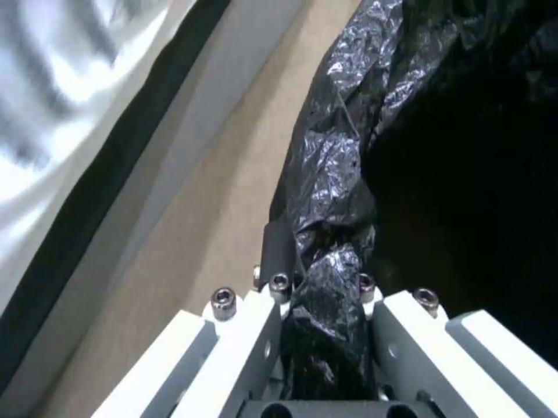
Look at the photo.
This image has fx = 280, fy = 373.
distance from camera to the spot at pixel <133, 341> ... 19 in
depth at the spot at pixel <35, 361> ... 17 in
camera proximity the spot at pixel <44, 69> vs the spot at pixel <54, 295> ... the spot at pixel <44, 69>
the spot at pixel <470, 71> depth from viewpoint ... 6 in
